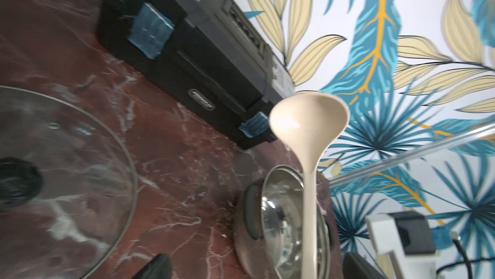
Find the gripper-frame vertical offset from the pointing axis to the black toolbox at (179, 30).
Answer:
Up by 11.5 centimetres
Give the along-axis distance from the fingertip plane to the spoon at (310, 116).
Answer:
Approximately 16.9 centimetres
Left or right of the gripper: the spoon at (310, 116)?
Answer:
Right
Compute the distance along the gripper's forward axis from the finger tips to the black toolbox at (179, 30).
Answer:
Approximately 29.4 centimetres
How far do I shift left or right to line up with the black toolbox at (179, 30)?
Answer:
Left by 12.5 centimetres
